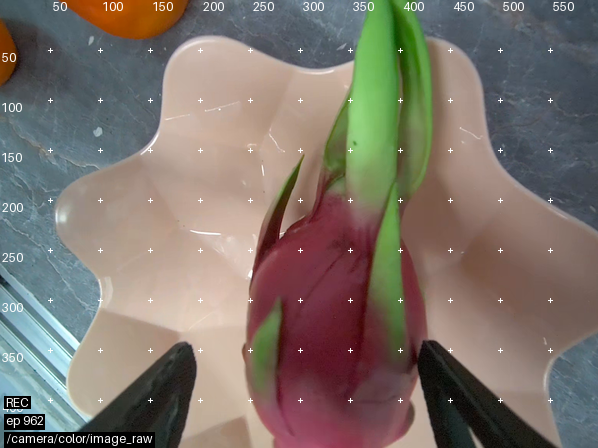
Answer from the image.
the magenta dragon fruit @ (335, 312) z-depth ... 9.1 centimeters
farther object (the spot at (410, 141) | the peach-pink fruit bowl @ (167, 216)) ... The peach-pink fruit bowl @ (167, 216)
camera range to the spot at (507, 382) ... 11.9 centimeters
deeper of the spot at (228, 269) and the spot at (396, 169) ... The spot at (228, 269)
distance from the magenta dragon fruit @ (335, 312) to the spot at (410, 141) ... 6.3 centimeters
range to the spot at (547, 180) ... 14.4 centimeters
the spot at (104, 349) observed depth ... 15.5 centimeters
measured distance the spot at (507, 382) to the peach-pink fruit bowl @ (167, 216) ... 19.4 centimeters
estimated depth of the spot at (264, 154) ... 14.9 centimeters
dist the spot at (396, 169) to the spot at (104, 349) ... 18.2 centimeters
